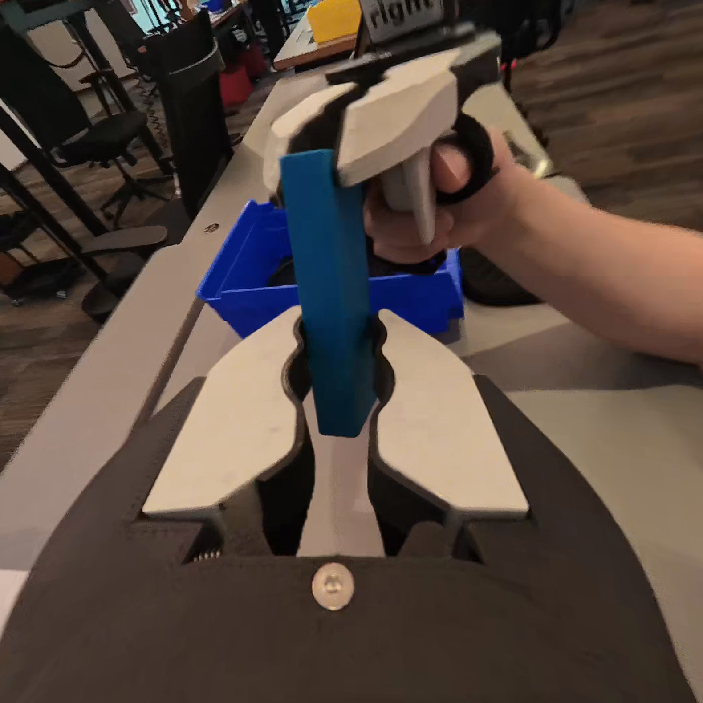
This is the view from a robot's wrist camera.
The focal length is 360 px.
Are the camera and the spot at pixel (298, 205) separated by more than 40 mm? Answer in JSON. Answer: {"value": true}
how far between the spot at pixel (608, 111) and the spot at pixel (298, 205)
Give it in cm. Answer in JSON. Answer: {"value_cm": 273.6}
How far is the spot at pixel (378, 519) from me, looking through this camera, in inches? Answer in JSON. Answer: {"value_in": 12.2}
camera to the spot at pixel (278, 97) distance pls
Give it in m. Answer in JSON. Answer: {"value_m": 1.309}
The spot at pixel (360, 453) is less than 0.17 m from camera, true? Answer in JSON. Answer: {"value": false}
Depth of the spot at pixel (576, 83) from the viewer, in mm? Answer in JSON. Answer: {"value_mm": 2291}
